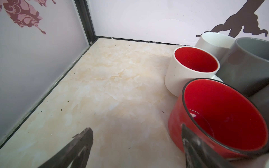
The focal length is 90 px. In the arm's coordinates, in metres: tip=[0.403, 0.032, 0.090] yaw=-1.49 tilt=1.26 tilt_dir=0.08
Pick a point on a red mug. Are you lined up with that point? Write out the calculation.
Red mug: pixel (218, 116)
Where the gripper would land, going straight down: (134, 151)
Offset right in the picture ≈ 0.137 m
Offset up in the picture ≈ 0.039 m
Picture right, in the arm's axes = (cos(yaw), sin(yaw)) = (cos(-1.49), sin(-1.49)) = (0.081, -0.997)
Picture up, in the arm's axes = (-sin(yaw), cos(yaw)) = (0.997, 0.081)
Move = offset right · picture right + offset up · picture up = 0.137 · (0.081, -0.997) + 0.039 · (0.997, 0.081) = (0.050, -0.133) m
Goal = tip + move = (0.403, 0.032) + (0.050, -0.133) = (0.453, -0.101) m
Distance to move = √(0.050² + (-0.133)²) = 0.142 m
Lined up (within 0.02 m)? 0.142 ≥ 0.02, so no
